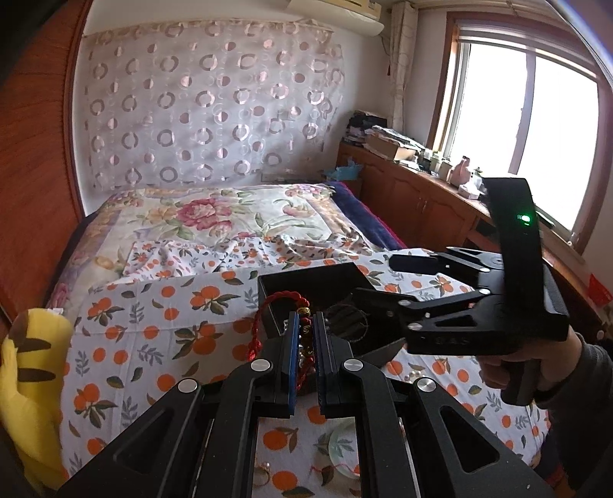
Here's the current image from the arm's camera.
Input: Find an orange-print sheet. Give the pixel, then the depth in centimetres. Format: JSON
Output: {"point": [161, 306], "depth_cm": 26.5}
